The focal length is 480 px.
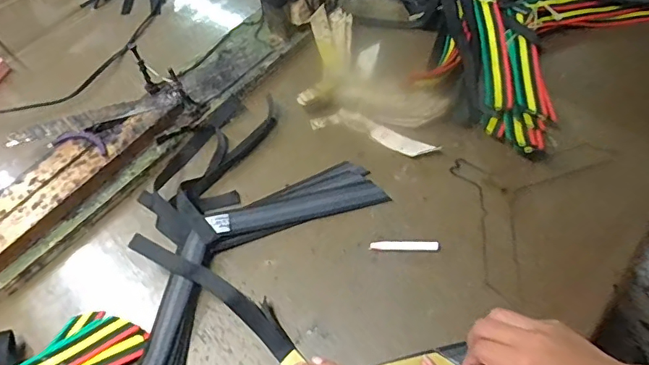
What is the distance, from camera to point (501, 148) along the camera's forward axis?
559 millimetres

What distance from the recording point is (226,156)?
0.598 metres

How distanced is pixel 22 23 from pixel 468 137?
114.3 cm

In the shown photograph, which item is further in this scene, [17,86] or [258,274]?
[17,86]

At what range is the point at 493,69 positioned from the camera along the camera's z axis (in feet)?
1.974

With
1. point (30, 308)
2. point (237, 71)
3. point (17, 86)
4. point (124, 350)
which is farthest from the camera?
point (17, 86)

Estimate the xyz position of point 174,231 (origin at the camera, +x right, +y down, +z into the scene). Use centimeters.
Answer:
(-16.2, 5.1, 52.0)

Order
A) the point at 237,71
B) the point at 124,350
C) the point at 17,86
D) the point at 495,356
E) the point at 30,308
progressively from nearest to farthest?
the point at 495,356 → the point at 124,350 → the point at 30,308 → the point at 237,71 → the point at 17,86

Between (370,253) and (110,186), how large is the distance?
31.5cm

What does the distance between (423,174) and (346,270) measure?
0.467 feet

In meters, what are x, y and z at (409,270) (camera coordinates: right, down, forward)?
(0.085, 0.087, 0.493)

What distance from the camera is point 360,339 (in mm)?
462

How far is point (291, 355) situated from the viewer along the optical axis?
0.457 meters

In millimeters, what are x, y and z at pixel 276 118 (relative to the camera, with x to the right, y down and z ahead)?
(-64, -85, 627)

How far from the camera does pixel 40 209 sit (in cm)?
53.1

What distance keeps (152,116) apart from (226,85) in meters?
0.108

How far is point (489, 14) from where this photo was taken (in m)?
0.648

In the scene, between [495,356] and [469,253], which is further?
[469,253]

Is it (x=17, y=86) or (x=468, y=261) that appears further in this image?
(x=17, y=86)

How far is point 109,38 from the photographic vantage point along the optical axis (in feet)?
2.656

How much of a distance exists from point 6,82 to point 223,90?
1.233 ft

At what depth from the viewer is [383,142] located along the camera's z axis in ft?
1.915

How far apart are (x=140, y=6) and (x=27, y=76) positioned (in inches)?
8.62
